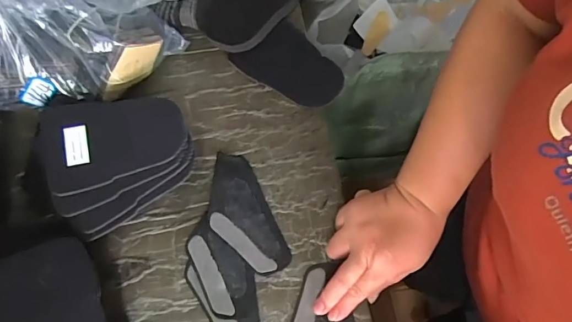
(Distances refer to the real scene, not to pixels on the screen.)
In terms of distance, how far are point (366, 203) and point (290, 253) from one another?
0.096 m

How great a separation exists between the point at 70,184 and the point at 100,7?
18.7cm

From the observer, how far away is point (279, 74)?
20.72 inches

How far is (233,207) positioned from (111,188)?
12.3 centimetres

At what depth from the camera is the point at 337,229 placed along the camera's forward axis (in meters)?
0.445

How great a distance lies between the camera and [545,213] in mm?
245

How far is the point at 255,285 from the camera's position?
444mm

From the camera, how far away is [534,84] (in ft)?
0.837

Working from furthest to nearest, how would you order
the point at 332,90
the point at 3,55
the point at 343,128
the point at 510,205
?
the point at 343,128, the point at 332,90, the point at 3,55, the point at 510,205

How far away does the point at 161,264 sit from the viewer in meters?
0.453

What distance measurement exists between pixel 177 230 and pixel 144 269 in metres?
0.051

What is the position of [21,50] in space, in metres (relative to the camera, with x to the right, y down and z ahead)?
(-0.260, -0.109, 0.431)

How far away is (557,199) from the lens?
235 mm

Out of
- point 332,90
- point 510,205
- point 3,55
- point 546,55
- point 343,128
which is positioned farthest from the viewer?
point 343,128

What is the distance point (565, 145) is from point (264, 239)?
0.296m

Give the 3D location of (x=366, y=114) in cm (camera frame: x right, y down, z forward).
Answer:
(13.9, -7.9, 75.2)

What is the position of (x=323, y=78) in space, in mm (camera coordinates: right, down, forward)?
(45, -100, 526)

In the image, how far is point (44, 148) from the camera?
440 millimetres

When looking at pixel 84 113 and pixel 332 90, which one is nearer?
pixel 84 113

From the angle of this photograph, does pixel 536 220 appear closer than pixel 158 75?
Yes

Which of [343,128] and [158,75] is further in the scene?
[343,128]

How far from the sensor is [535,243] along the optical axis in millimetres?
260

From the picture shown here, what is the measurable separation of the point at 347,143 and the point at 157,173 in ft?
1.448
